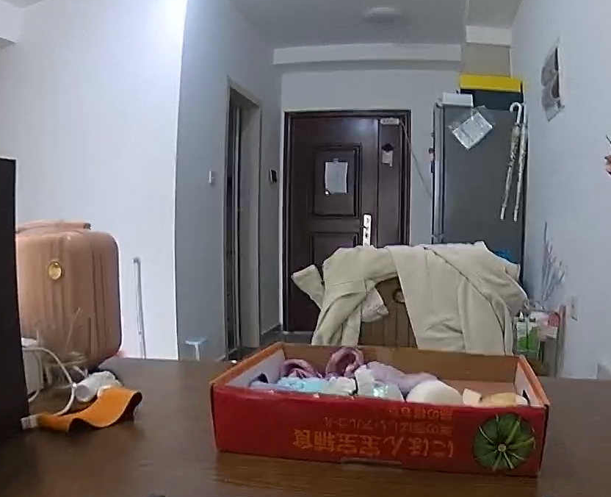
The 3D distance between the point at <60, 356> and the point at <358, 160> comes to 439 centimeters.
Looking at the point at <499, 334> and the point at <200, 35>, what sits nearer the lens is the point at <499, 334>.
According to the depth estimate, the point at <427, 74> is 474 centimeters from the camera.
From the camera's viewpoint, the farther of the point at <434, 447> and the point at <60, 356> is the point at <60, 356>.
